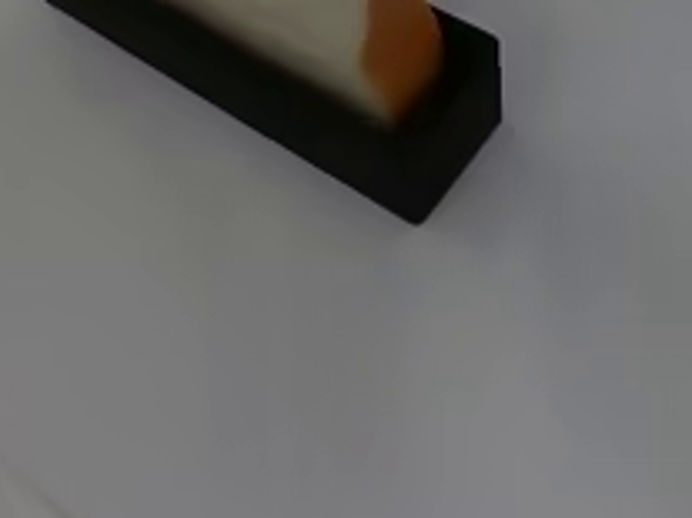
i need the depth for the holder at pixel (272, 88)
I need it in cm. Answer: Roughly 21.3 cm from the viewpoint.
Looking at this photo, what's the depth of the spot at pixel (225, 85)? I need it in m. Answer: Estimated at 0.226 m.
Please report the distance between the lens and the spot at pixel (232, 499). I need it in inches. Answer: It's roughly 8.1 in from the lens.
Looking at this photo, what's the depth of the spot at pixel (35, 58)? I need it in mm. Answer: Its depth is about 257 mm.
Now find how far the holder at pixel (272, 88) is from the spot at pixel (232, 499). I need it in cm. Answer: Around 8.6 cm, point to point.
